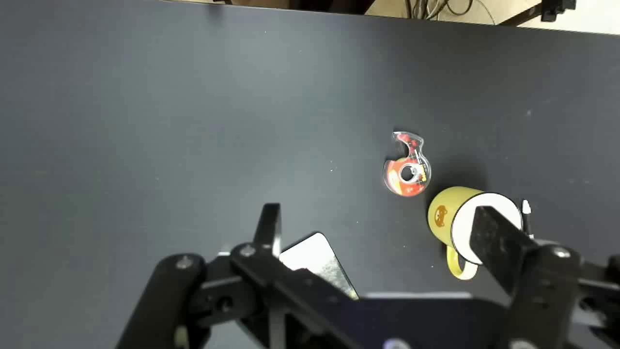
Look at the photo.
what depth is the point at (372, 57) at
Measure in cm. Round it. 49 centimetres
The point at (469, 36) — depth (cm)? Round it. 51 centimetres
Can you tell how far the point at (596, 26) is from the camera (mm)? 1098 millimetres
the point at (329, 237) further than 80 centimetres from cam No
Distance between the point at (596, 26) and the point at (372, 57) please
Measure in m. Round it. 1.04 metres
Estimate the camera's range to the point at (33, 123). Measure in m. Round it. 0.46 metres
